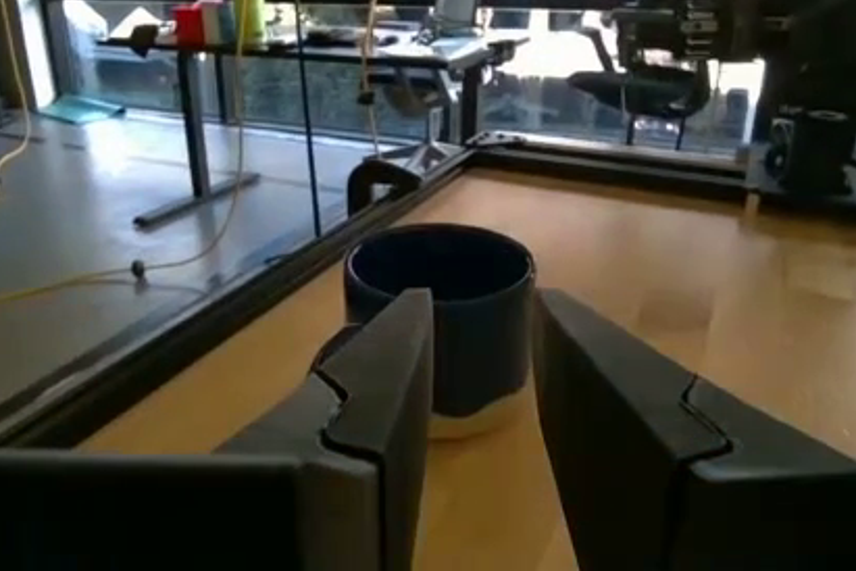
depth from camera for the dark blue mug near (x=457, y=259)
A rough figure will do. about 17 in
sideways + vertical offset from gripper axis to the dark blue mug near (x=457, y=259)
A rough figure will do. right 1 in, down 5 in
